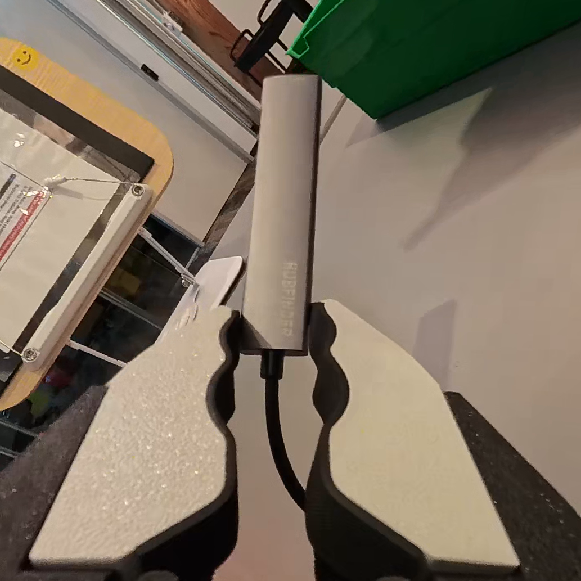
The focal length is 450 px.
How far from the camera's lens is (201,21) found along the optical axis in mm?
2889

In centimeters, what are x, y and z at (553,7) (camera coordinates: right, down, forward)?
(15.4, -16.2, 29.0)

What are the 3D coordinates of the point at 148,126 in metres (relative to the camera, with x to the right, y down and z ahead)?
(-0.151, -0.167, 0.500)

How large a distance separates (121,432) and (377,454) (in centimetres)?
4.6

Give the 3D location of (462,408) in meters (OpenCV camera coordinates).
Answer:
(0.034, 0.024, 0.088)

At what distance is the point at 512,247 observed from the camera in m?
0.228

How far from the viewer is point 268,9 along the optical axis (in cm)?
499.2

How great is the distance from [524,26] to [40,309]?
1.483 feet

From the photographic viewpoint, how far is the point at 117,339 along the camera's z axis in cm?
465.2

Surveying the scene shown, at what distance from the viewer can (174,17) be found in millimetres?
2911

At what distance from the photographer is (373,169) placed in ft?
1.334

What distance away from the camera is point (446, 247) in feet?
0.874

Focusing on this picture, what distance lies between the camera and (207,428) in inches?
3.20

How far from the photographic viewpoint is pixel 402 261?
0.293 metres
